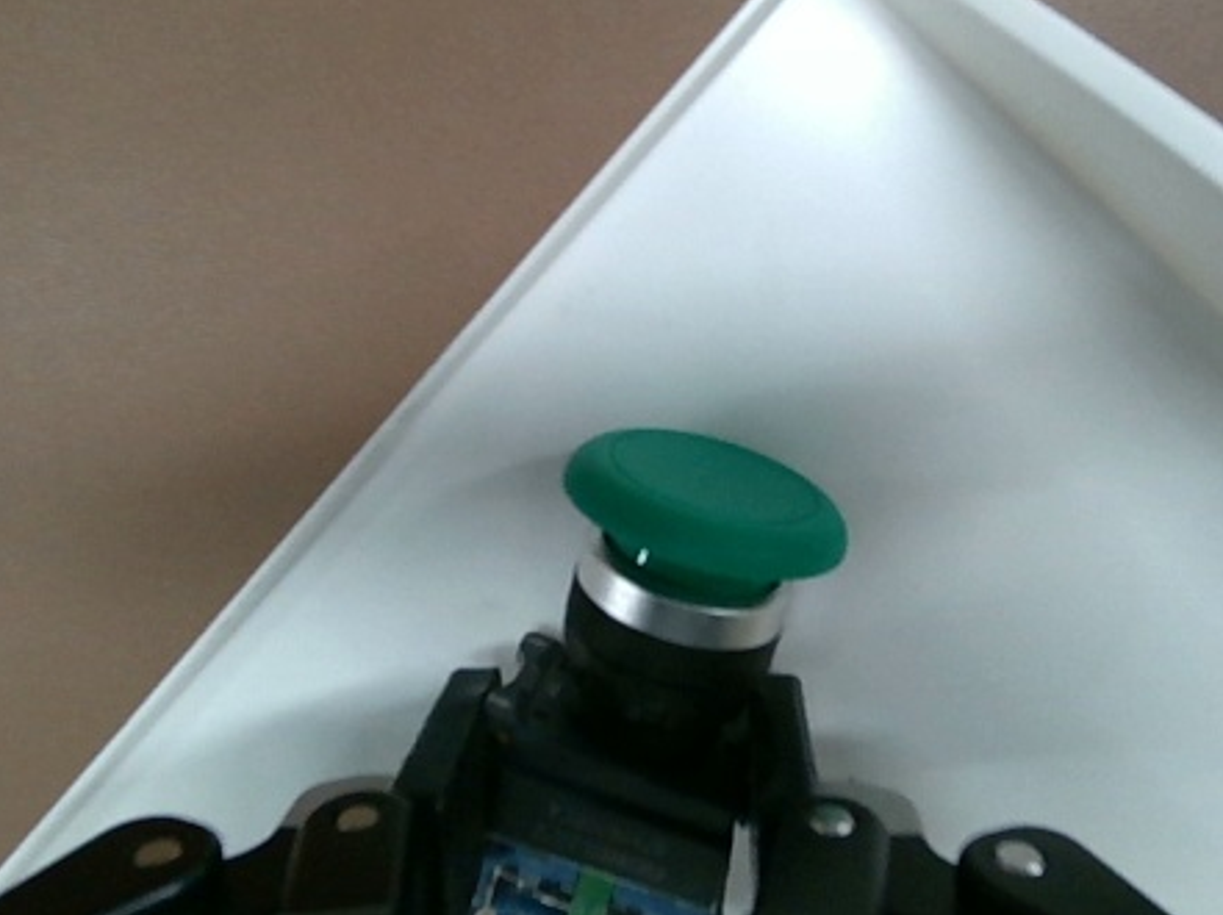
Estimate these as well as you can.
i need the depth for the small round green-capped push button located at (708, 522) approximately 14.0cm
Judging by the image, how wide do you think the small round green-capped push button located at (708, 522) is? approximately 3.9cm
